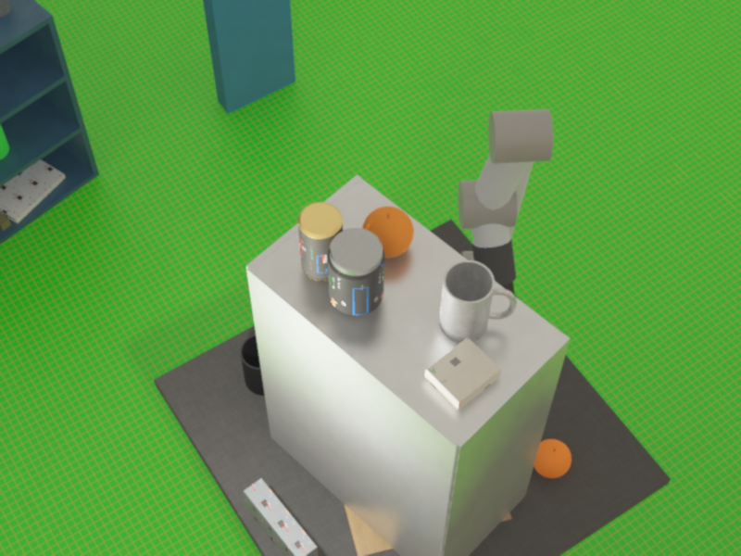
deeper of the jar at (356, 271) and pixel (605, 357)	pixel (605, 357)
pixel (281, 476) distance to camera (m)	2.35
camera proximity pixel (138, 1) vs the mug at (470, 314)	mug at (470, 314)
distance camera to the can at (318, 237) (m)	1.78
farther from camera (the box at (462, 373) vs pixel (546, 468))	pixel (546, 468)
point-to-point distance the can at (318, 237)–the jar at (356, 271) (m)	0.08
